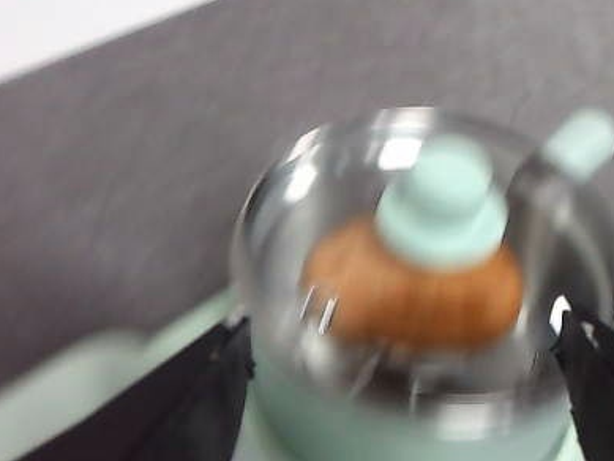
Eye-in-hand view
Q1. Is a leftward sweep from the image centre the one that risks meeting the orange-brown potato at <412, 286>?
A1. No

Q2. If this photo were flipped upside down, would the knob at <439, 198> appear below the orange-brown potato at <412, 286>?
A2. Yes

